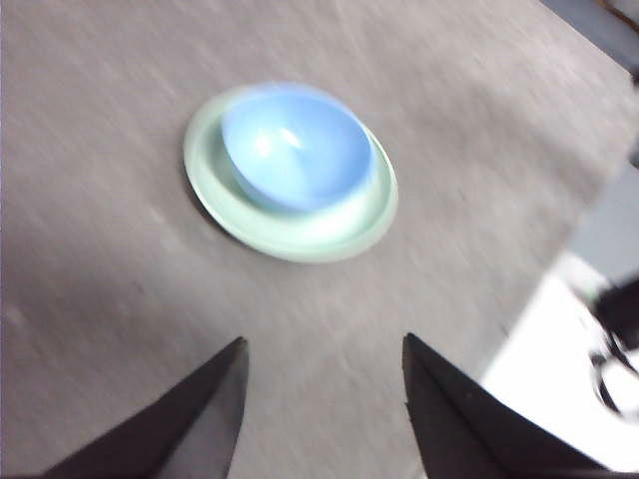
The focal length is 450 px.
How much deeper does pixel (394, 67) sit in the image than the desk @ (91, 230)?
227 mm
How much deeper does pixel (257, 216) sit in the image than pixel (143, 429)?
330 mm
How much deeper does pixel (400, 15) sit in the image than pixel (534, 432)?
572 mm
